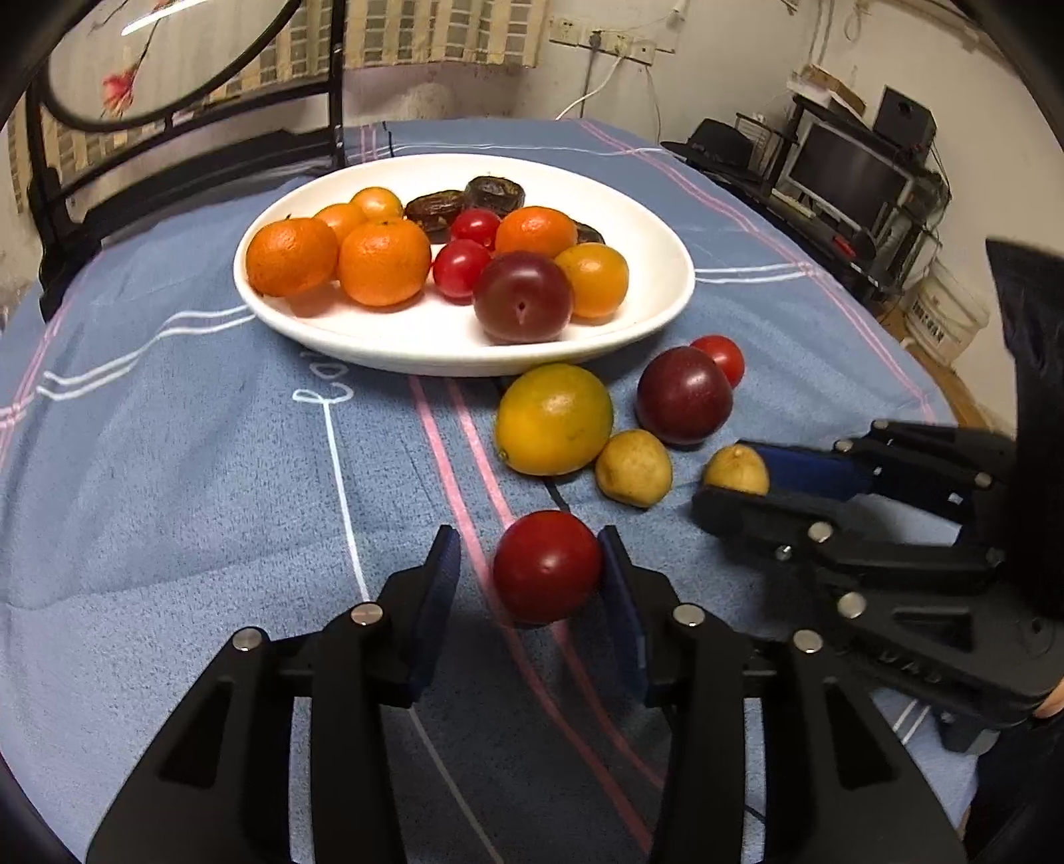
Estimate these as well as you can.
> What's the camera depth reading for the tomato at <546, 565>? I need it in centimetres. Roughly is fine. Tell me briefly.
Relative to the camera, the tomato at <546, 565> sits at a depth of 10 cm.
> Find the true width of the tomato at <546, 565>. I need it in centimetres. Roughly is fine. Tell me briefly.
Width-wise, the tomato at <546, 565> comes in at 3 cm.
